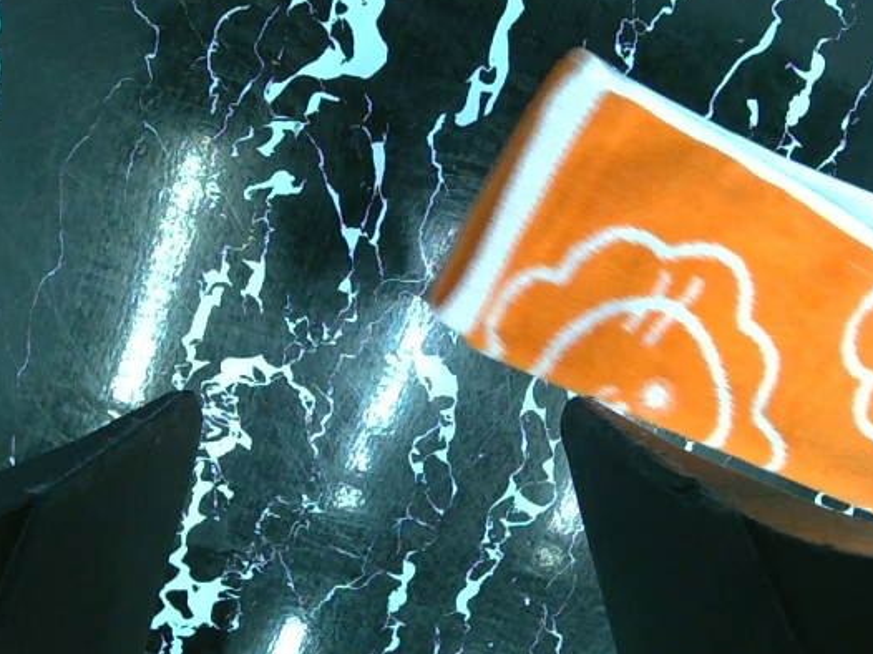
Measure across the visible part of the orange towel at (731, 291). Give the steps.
Physical size ≈ 12.2 cm
Edge pixels: (666, 427), (794, 163)
Apparent size = √((794 − 666)² + (427 − 163)²) = 293 px
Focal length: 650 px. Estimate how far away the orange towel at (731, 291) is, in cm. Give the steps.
Depth = focal length × physical size ÷ apparent size = 650 × 12.2 ÷ 293 = 27.1 cm
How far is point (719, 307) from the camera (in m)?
0.271
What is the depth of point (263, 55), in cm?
23.8
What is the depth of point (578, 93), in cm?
24.3
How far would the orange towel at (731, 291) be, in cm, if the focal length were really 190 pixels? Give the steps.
Depth = focal length × physical size ÷ apparent size = 190 × 12.2 ÷ 293 = 7.9 cm
